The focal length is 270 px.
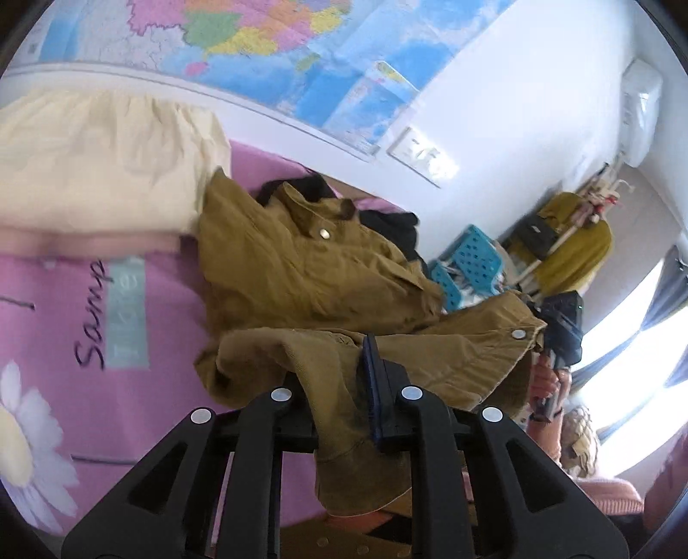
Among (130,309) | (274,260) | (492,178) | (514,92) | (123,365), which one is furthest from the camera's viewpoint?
(492,178)

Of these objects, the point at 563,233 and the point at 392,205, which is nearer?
the point at 392,205

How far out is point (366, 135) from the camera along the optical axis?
0.508 metres

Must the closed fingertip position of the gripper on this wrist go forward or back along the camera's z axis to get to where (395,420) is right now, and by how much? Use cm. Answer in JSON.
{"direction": "back", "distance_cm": 6.0}

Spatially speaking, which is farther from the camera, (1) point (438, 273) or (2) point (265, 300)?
(1) point (438, 273)

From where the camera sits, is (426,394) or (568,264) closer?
(426,394)

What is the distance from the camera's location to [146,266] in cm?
24.6

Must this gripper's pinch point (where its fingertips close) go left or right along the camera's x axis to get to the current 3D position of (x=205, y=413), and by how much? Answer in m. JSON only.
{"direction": "left", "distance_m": 0.042}

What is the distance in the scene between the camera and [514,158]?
0.720m

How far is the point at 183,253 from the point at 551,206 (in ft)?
4.718

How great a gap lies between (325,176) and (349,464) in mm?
561

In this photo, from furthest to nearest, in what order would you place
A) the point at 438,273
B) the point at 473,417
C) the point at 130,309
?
the point at 438,273 → the point at 130,309 → the point at 473,417

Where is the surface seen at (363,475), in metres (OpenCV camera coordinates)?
(0.007, 0.065, 0.071)

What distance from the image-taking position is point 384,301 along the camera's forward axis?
43.9 centimetres

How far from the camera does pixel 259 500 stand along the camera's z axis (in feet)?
0.129

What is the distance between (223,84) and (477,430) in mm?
504

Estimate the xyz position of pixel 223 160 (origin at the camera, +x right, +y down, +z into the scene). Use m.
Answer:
(-0.183, -0.181, 0.349)

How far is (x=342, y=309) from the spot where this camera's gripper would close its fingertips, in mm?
232

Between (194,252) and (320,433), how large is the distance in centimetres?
30.8

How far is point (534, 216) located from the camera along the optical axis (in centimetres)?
102.4

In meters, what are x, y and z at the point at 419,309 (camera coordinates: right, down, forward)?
(0.137, 0.054, 0.466)

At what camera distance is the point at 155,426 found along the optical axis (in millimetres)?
166

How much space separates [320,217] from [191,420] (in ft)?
1.300

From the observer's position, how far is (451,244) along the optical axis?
3.358ft

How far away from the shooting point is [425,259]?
3.406 feet

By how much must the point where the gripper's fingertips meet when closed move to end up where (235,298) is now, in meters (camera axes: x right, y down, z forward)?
(-0.104, -0.017, 0.114)
